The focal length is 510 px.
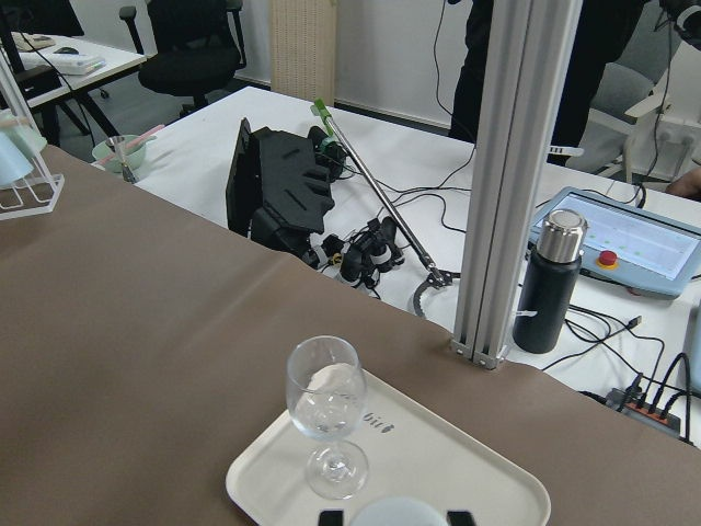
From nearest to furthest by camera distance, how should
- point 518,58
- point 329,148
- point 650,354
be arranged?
point 518,58 < point 650,354 < point 329,148

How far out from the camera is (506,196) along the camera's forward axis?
506 millimetres

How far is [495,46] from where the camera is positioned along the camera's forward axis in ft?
1.417

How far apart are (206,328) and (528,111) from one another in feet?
1.777

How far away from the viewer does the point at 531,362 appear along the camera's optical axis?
803 mm

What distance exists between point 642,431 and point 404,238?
0.547m

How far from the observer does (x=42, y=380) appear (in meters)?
0.705

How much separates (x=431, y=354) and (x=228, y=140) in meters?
0.993

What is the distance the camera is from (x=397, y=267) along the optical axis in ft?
3.247

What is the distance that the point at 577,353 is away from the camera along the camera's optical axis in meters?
0.810

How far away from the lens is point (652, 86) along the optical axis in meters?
1.877

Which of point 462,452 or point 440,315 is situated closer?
point 462,452

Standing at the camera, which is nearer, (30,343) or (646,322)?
(30,343)

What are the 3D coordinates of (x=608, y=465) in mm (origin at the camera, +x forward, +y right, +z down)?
(567, 288, 229)

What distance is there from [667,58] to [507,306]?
5.724 ft

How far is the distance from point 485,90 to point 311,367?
298mm

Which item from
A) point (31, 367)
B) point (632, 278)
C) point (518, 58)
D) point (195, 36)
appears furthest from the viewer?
point (195, 36)

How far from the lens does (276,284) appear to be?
0.824 meters

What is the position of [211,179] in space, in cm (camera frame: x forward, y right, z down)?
(128.8, -35.6, -20.9)

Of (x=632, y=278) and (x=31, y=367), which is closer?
(x=31, y=367)

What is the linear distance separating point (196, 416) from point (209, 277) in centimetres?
26.5

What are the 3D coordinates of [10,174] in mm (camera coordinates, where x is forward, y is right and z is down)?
(960, -649, -165)

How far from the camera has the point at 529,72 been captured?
1.403ft
